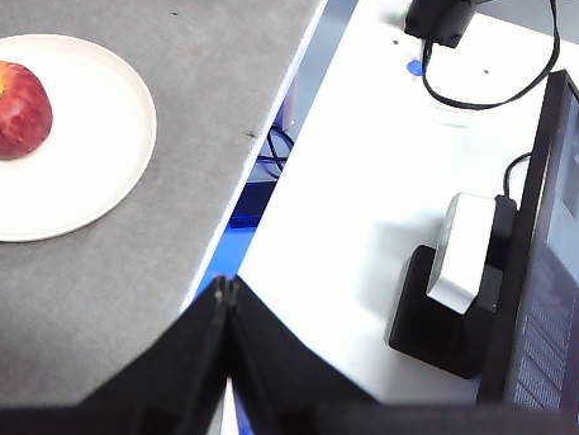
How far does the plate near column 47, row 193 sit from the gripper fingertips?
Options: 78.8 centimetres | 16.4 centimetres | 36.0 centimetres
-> 36.0 centimetres
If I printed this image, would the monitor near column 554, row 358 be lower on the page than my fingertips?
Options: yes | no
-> yes
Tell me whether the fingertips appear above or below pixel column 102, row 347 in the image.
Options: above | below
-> above
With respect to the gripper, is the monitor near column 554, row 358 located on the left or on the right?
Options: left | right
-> right
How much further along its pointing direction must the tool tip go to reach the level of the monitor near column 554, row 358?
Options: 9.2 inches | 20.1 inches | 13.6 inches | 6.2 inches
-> 6.2 inches
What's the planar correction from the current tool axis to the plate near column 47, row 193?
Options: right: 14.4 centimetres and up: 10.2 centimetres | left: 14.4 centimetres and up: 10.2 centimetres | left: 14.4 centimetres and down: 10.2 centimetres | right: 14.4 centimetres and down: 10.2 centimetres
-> left: 14.4 centimetres and down: 10.2 centimetres
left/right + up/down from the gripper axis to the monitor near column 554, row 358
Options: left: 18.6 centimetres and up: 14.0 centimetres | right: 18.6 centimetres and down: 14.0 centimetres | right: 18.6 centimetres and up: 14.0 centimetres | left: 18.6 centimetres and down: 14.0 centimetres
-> right: 18.6 centimetres and down: 14.0 centimetres
